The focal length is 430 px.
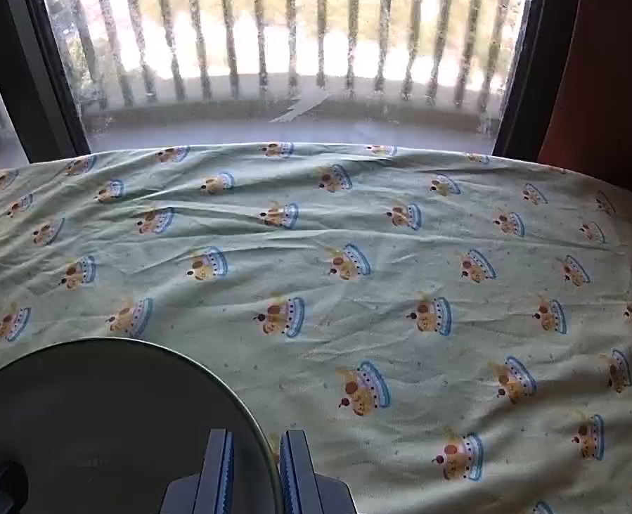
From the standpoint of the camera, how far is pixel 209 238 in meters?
0.38

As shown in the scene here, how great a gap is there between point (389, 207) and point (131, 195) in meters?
0.26

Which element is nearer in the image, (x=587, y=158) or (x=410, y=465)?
(x=410, y=465)

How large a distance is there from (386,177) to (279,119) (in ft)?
0.97

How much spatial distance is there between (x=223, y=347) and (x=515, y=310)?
0.797ft

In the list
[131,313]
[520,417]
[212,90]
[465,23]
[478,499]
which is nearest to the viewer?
[478,499]

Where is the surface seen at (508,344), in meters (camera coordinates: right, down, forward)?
(0.155, 0.063, 0.316)

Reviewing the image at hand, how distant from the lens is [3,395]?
11.2 centimetres

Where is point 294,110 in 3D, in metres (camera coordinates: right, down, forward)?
(-0.029, -0.235, 0.666)

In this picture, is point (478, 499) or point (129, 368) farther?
point (478, 499)

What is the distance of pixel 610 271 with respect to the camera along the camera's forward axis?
0.39 metres

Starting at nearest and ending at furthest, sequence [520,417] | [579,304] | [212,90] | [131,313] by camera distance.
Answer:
1. [520,417]
2. [131,313]
3. [579,304]
4. [212,90]

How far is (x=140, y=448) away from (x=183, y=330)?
190mm

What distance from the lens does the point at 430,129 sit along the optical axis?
0.69m

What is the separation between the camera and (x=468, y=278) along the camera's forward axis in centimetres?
36.2

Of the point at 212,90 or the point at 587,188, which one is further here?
the point at 212,90

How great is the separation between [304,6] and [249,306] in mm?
462

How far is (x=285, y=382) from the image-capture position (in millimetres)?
284

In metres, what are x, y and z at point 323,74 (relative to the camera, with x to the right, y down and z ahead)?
(0.019, -0.282, 0.627)

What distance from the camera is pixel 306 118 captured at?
67.5 cm

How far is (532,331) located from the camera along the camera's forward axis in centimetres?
32.8

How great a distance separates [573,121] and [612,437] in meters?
0.41

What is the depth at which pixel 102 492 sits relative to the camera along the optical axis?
0.393 feet
